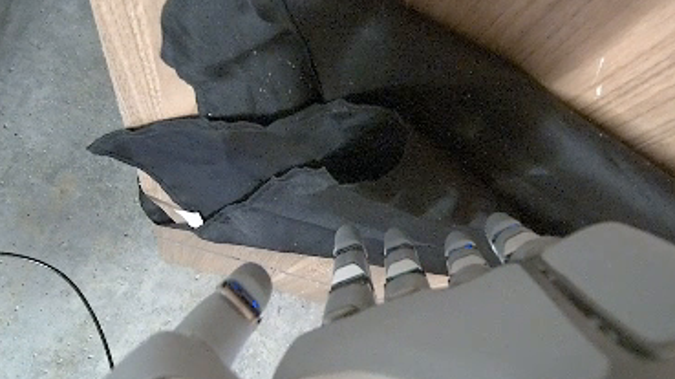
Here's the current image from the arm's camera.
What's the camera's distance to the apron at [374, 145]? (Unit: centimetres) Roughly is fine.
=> 21 centimetres.
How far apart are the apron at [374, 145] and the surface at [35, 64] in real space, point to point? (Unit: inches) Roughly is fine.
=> 37 inches.
